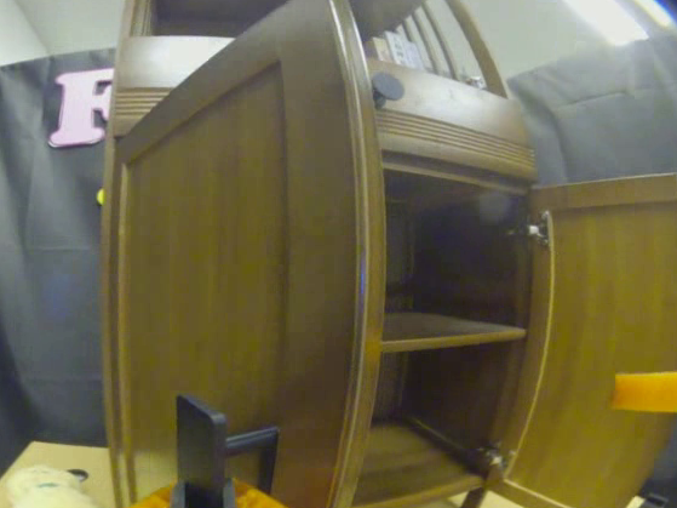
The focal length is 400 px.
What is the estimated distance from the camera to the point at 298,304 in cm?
17.5

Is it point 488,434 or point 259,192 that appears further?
point 488,434

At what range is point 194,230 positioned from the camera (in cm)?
24.5

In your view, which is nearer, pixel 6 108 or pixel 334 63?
pixel 334 63

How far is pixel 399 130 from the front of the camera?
45.9 centimetres

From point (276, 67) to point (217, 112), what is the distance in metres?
0.063

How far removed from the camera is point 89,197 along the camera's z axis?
3.082 feet

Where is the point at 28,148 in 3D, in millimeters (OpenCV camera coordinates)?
(-905, -415, 875)

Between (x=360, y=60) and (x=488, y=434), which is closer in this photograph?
(x=360, y=60)

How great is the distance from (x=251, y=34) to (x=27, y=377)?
3.738 feet

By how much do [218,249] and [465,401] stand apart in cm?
63.1

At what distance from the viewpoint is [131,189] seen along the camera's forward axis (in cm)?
32.8

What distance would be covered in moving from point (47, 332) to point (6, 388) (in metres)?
0.251

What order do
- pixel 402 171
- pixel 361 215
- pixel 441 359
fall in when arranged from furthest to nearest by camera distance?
pixel 441 359 → pixel 402 171 → pixel 361 215

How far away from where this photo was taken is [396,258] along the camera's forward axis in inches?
33.76

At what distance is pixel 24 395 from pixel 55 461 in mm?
331

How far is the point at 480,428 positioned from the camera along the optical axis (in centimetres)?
60.9

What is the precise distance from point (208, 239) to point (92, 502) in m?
0.567

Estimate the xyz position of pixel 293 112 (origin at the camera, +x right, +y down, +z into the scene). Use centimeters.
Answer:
(-1.7, -8.0, 18.3)

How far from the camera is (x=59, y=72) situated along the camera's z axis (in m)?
0.951

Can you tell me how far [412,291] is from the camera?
0.866 meters

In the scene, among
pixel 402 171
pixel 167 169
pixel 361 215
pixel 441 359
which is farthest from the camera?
pixel 441 359

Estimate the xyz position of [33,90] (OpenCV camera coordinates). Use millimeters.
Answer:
(-939, -689, 905)
